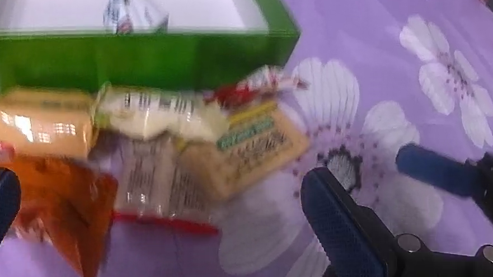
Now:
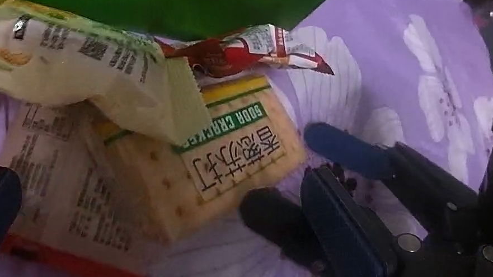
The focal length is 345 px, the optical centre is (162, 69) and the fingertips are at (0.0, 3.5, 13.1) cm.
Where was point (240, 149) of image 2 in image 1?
[259, 144]
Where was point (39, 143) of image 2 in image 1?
[144, 161]
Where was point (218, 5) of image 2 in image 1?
[231, 64]
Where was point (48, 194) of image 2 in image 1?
[154, 185]
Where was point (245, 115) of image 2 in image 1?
[260, 126]
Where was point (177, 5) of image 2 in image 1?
[207, 69]
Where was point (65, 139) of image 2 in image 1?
[158, 155]
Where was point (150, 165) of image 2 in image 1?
[207, 160]
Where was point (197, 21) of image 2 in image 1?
[222, 75]
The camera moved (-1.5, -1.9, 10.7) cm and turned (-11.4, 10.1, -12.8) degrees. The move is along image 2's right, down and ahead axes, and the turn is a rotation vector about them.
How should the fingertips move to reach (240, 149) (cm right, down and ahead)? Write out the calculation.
Same point in image 1: (259, 144)
Lens distortion: too large to triangulate
Depth ≈ 14.2 cm
Right of the camera = (x - centre x) · depth / focal length = (240 - 162) · 14.2 / 345 = 3.2 cm
Down from the camera = (y - centre y) · depth / focal length = (149 - 69) · 14.2 / 345 = 3.3 cm
Offset = (right, down, depth) - fingertips = (3.2, 3.3, 14.2) - (0.0, 3.5, 13.1) = (3.2, -0.2, 1.1) cm
Would closing now pinch that exact spot? maybe
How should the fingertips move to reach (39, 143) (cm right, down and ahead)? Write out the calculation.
Same point in image 1: (144, 161)
Lens distortion: small
With the camera's turn undone = (144, 161) rotated by (11.4, -10.1, 12.8) degrees = (71, 79)
Disparity in y = 79 - 143 = -64 px
Pixels from centre = 79 - 69 = 10 px
Depth = (focal length · move down - pixels from centre · move ahead) / disparity = (345 · (-1.9) - 10 · 10.7) / (-64) = (-655.5 - 107) / (-64) = -762.5 / (-64) = 11.9 cm
Right of the camera ≈ -4.5 cm
Down from the camera ≈ 2.7 cm
Offset = (right, down, depth) - fingertips = (-4.5, 2.7, 11.9) - (0.0, 3.5, 13.1) = (-4.5, -0.8, -1.2) cm
Would closing now pinch that exact spot? maybe
